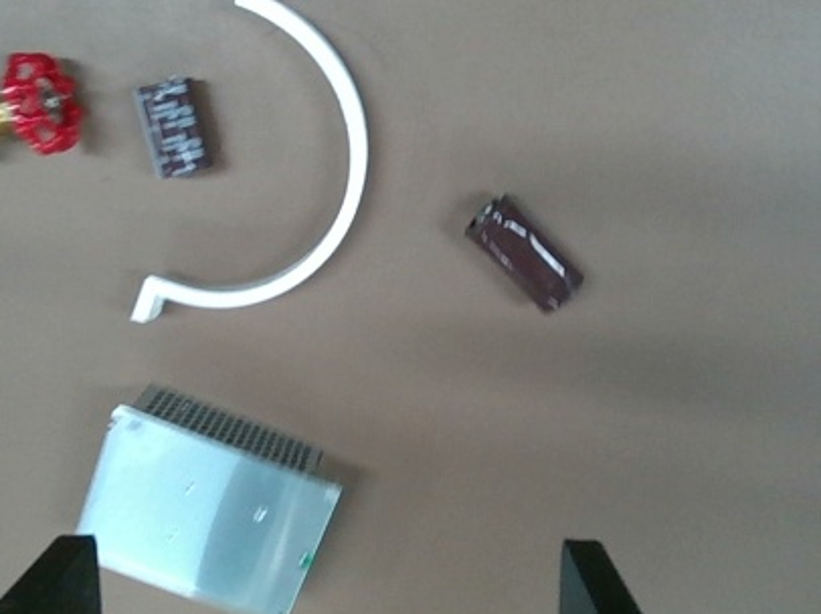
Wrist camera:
For someone facing the camera, would it be right to tell them the dark brown electrolytic capacitor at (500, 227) is on their right compared to the red valve handle?
A: yes
B: no
B: no
If you cropped inward from the right edge of this photo, which would be cut off first, the red valve handle or the dark brown electrolytic capacitor?
A: the red valve handle
B: the dark brown electrolytic capacitor
B: the dark brown electrolytic capacitor
